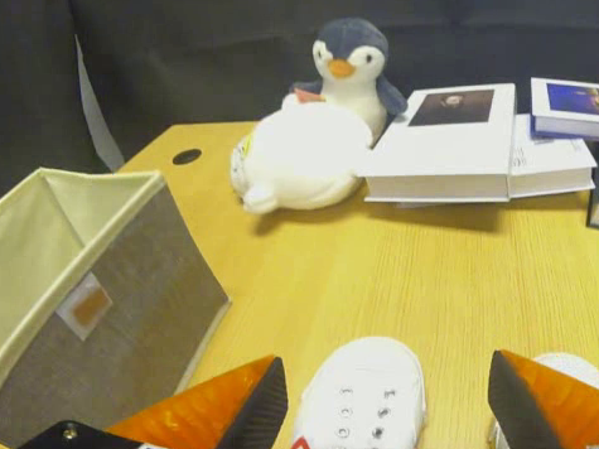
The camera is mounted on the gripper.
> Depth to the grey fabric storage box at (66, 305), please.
22.3 cm.
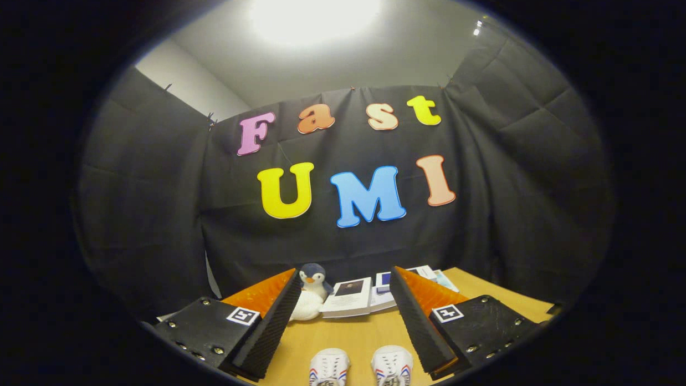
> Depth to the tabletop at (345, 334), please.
39.5 cm.
